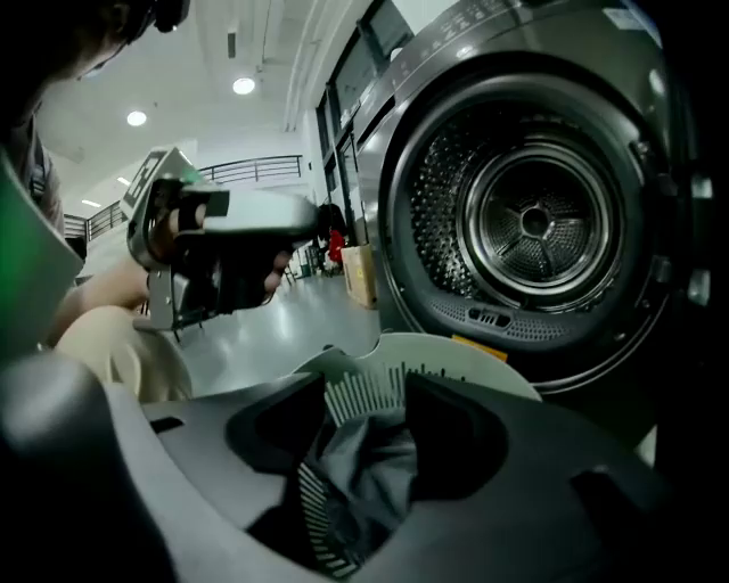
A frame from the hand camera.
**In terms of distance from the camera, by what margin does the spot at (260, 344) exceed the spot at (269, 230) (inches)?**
34.9 inches

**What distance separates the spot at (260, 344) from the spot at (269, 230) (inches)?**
45.2 inches

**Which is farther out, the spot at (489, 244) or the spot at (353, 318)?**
the spot at (353, 318)

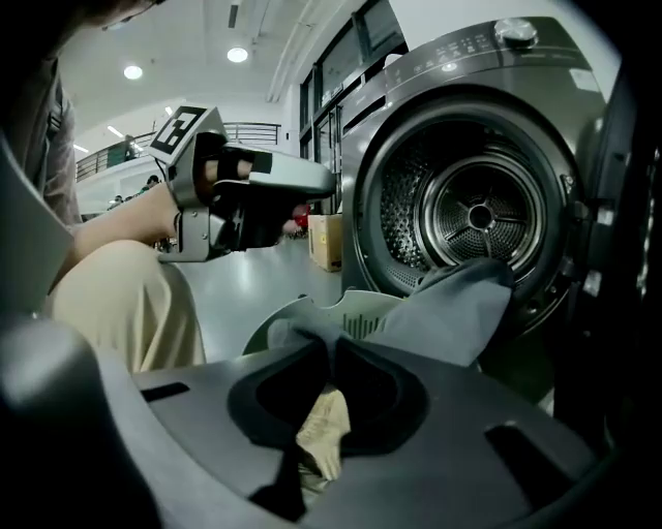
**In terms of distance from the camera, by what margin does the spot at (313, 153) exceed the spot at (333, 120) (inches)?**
28.5 inches

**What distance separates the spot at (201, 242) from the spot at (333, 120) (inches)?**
125.3 inches

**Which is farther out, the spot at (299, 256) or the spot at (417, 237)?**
the spot at (299, 256)

